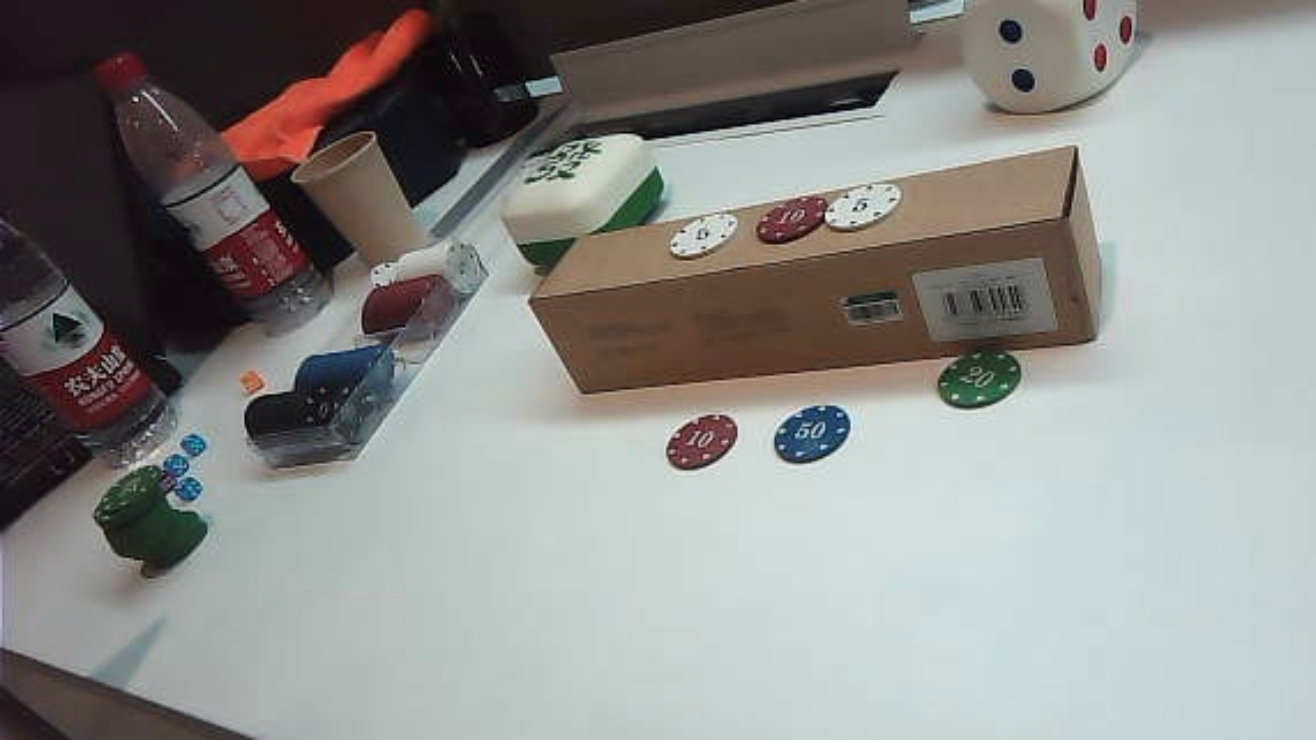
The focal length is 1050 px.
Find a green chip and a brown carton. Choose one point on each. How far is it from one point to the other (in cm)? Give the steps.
Green chip: pixel (980, 376), depth: about 48.5 cm
Brown carton: pixel (814, 275), depth: about 50.2 cm
Difference across the image: about 9.0 cm
Depth difference = 50.2 - 48.5 = 1.7 cm
Distance = sqrt(difference across the image^2 + depth difference^2) = sqrt(9.0^2 + 1.7^2) = 9.2 cm
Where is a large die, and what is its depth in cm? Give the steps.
Position in the image: (1052, 21)
Edges: (962, 23), (1137, 23)
Apparent size = 1137 - 962 = 175 px
Actual size: about 10.7 cm
Distance = focal length * actual size / apparent size = 1050 * 10.7 / 175 = 64.2 cm
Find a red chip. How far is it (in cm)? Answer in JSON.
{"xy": [699, 443], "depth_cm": 52.9}
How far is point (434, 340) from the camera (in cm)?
72.9
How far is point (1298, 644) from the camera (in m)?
0.332
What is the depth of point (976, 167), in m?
0.502
